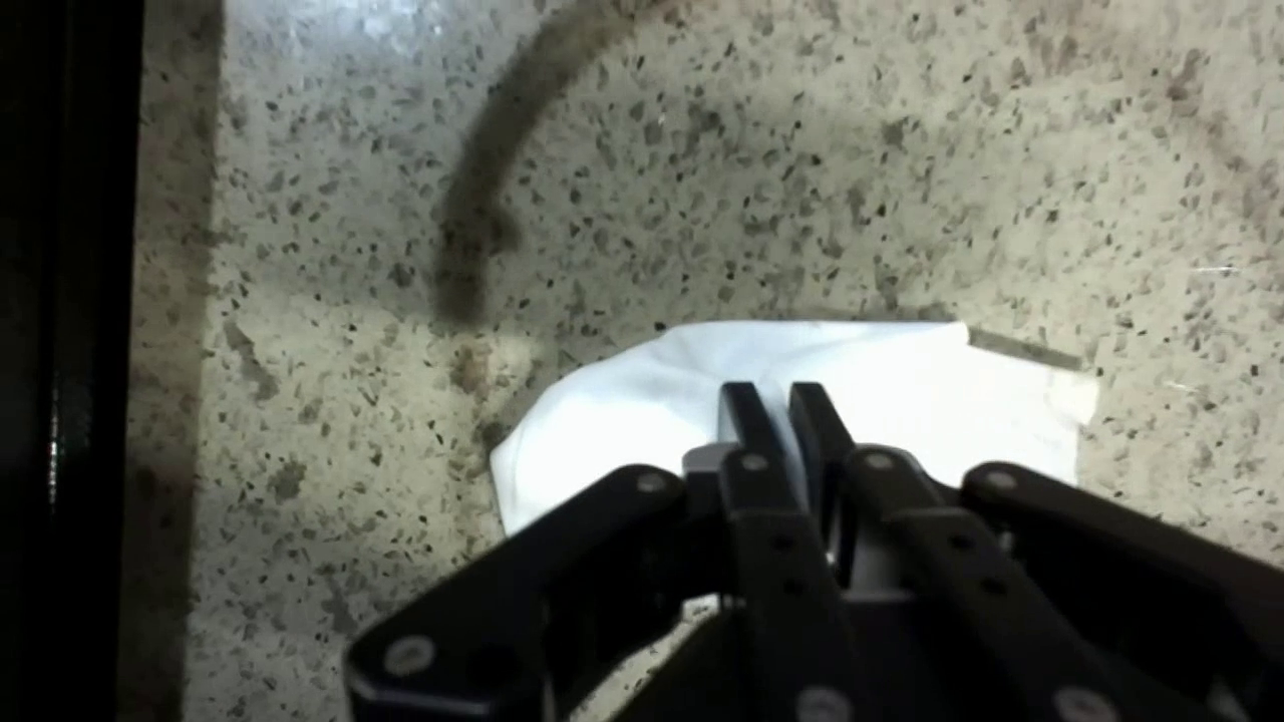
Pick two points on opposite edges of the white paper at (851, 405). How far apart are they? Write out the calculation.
Actual span ≈ 15.9 cm
Opposite edges: (505, 438), (1098, 383)
Apparent span = √((1098 − 505)² + (438 − 383)²) = 596 px
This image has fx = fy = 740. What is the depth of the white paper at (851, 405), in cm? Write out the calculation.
Depth = focal length × actual span ÷ apparent span = 740 × 15.9 ÷ 596 = 19.7 cm
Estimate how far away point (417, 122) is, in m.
0.19
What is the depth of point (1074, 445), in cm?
19.8
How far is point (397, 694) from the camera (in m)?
0.08
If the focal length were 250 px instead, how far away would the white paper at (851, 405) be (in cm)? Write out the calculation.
Depth = focal length × actual span ÷ apparent span = 250 × 15.9 ÷ 596 = 6.7 cm
